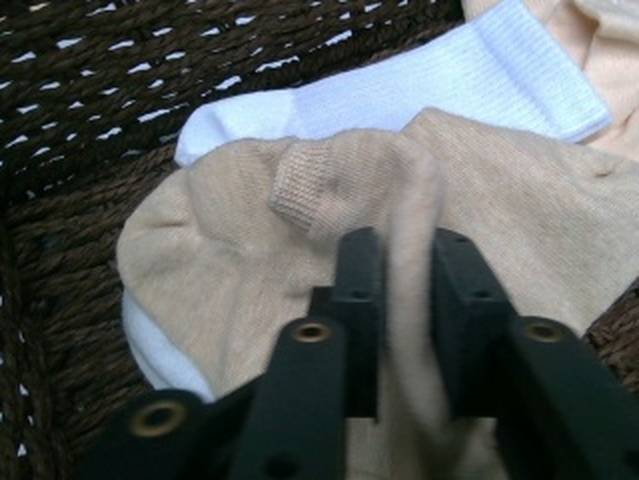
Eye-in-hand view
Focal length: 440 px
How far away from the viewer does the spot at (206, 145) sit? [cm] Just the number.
16.1
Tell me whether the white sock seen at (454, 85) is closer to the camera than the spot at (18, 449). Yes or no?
No.
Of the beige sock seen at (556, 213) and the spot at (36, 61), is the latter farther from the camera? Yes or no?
Yes.
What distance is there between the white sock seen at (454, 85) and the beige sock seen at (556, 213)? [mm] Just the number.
70
